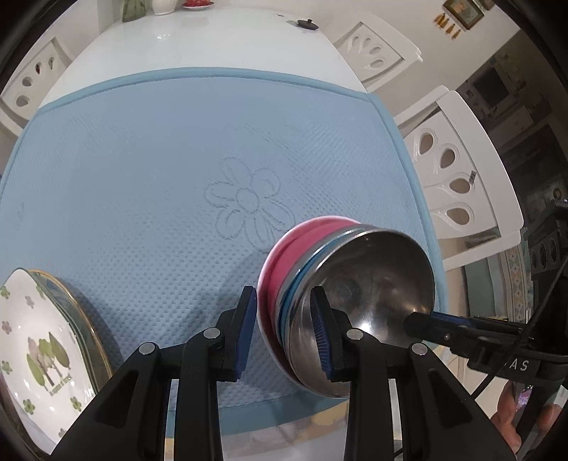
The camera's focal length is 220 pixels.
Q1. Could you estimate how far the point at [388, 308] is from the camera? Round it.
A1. about 0.16 m

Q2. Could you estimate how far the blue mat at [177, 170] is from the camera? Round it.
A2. about 0.21 m

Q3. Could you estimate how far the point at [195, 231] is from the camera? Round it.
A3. about 0.20 m

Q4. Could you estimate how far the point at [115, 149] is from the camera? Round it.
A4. about 0.19 m

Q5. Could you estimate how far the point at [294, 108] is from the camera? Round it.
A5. about 0.28 m

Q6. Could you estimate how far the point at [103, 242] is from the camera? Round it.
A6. about 0.17 m

